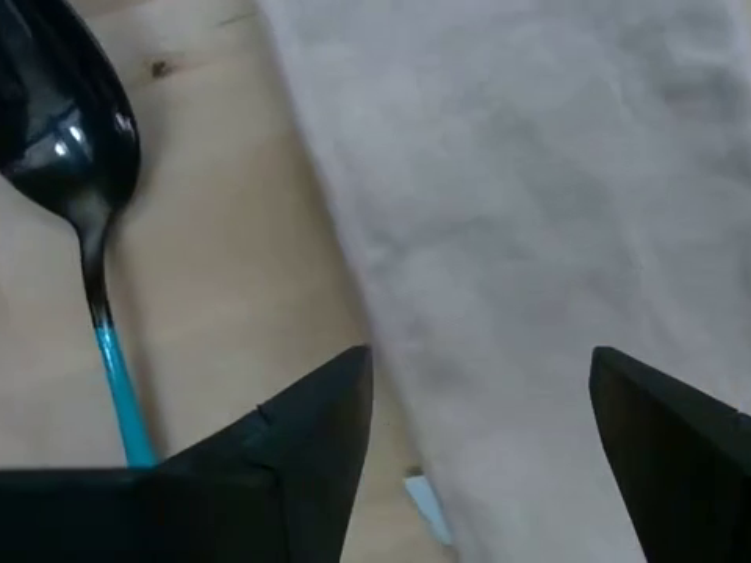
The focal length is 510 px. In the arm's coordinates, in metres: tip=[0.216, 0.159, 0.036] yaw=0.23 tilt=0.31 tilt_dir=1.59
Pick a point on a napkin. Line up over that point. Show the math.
Napkin: pixel (565, 205)
Where the gripper would land: (468, 344)
Gap right in the picture ≈ 0.027 m
Gap up in the picture ≈ 0.041 m
Picture right, in the arm's axes = (cos(yaw), sin(yaw)) = (cos(0.23), sin(0.23)) = (0.974, 0.228)
Picture up, in the arm's axes = (-sin(yaw), cos(yaw)) = (-0.228, 0.974)
Move = gap right × picture right + gap up × picture up = 0.027 × (0.974, 0.228) + 0.041 × (-0.228, 0.974) = (0.017, 0.046) m
Goal = tip + move = (0.216, 0.159) + (0.017, 0.046) = (0.233, 0.205) m
Length of the move = √(0.017² + 0.046²) = 0.049 m
Lined up to begin with (within 0.02 m)? 0.049 ≥ 0.02, so no
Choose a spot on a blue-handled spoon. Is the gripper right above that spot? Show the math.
Blue-handled spoon: pixel (72, 157)
Where the gripper would land: (468, 344)
Gap right in the picture ≈ -0.102 m
Gap up in the picture ≈ 0.051 m
Picture right, in the arm's axes = (cos(yaw), sin(yaw)) = (cos(0.23), sin(0.23)) = (0.974, 0.228)
Picture up, in the arm's axes = (-sin(yaw), cos(yaw)) = (-0.228, 0.974)
Move = gap right × picture right + gap up × picture up = -0.102 × (0.974, 0.228) + 0.051 × (-0.228, 0.974) = (-0.111, 0.026) m
Goal = tip + move = (0.216, 0.159) + (-0.111, 0.026) = (0.105, 0.185) m
Length of the move = √((-0.111)² + 0.026²) = 0.114 m
Lined up (within 0.02 m)? 0.114 ≥ 0.02, so no
